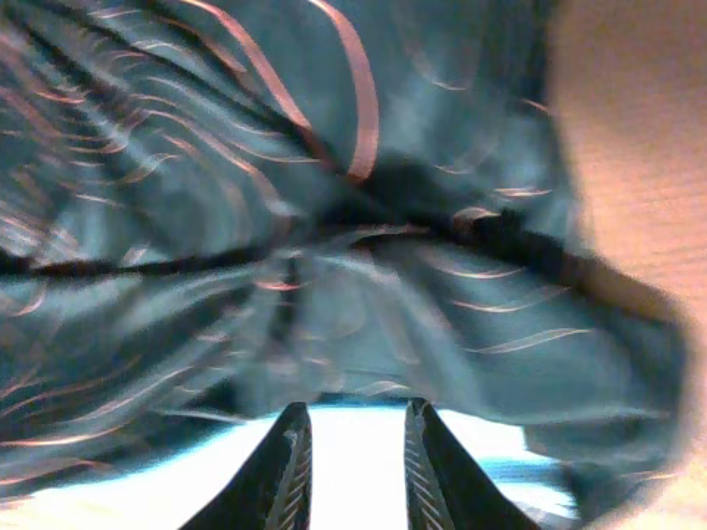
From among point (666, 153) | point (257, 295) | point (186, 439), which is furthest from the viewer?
point (186, 439)

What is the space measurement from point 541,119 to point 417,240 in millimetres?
73

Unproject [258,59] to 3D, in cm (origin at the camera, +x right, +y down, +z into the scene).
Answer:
(-4.6, -10.0, 23.1)

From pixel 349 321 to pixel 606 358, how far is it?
0.113 metres

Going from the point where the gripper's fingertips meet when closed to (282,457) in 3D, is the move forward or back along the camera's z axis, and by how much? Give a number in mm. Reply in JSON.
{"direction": "back", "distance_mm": 23}

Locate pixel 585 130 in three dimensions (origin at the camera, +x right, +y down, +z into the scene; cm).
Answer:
(9.6, -5.6, 19.6)

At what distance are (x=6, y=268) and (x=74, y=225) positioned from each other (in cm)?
6.5

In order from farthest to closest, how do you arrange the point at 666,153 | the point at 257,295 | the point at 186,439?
the point at 186,439, the point at 257,295, the point at 666,153

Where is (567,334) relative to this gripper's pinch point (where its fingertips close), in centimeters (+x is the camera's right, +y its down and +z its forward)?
(9.1, -0.5, 10.6)

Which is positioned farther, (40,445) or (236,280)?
(40,445)

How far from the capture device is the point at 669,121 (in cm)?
18.7

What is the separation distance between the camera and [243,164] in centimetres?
24.1

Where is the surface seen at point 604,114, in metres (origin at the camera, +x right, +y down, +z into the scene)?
(0.102, -0.062, 0.193)

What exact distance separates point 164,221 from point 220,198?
3.8 cm

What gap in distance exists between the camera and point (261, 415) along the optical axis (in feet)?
0.854

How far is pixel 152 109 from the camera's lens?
0.250m

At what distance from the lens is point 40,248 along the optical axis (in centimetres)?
29.1

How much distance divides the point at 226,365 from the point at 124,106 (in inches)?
5.89

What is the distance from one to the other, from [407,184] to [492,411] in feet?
0.358

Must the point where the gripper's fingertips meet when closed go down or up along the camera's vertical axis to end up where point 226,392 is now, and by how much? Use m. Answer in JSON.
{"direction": "down", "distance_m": 0.036}

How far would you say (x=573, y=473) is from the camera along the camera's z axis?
221 millimetres

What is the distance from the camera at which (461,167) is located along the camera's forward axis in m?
0.212

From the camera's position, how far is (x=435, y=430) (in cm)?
8.1

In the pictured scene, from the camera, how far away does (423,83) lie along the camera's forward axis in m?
0.208

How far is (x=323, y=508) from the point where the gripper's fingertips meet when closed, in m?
0.195

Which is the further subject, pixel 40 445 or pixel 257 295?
pixel 40 445

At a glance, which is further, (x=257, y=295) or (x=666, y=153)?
(x=257, y=295)
